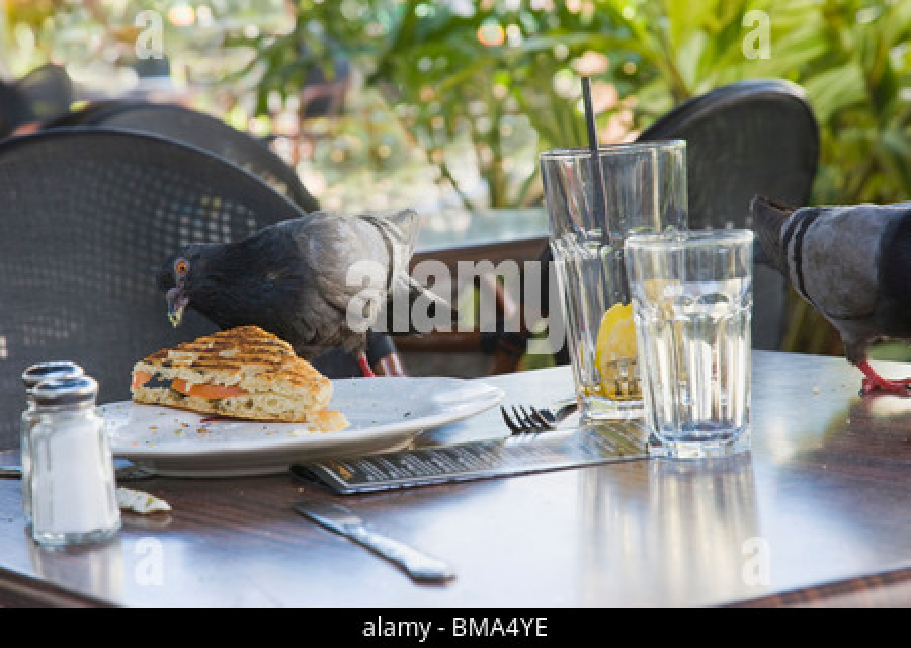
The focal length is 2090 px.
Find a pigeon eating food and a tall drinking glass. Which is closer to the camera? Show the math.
Pigeon eating food: pixel (302, 280), depth ≈ 156.6 cm
Tall drinking glass: pixel (600, 256), depth ≈ 131.3 cm
Depths: 131.3 < 156.6
Closer: tall drinking glass
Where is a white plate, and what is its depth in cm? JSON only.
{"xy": [290, 442], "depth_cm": 117.8}
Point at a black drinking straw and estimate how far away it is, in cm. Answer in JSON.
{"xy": [596, 165], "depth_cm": 130.4}
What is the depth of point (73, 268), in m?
1.709
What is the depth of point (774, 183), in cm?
203.7
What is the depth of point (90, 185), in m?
1.719
